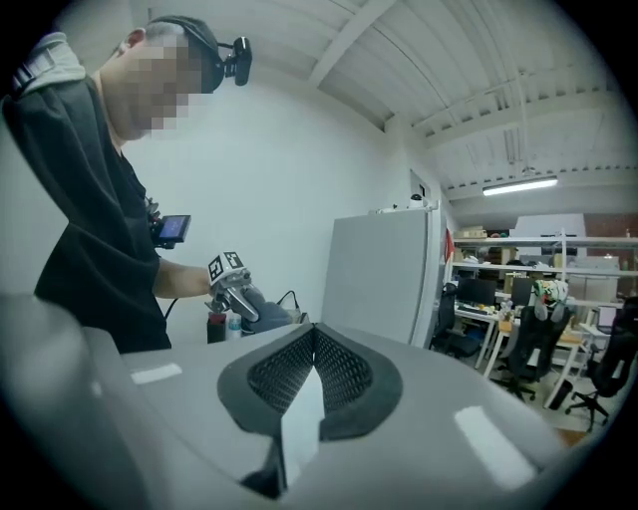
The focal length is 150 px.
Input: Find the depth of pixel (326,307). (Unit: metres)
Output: about 0.85 m
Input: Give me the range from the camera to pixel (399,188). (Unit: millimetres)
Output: about 1196 mm
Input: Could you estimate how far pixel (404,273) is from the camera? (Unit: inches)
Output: about 21 in
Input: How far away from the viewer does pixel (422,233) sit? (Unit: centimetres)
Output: about 51 cm
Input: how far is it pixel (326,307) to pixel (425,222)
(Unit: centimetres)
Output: about 67 cm
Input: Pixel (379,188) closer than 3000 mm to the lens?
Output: yes
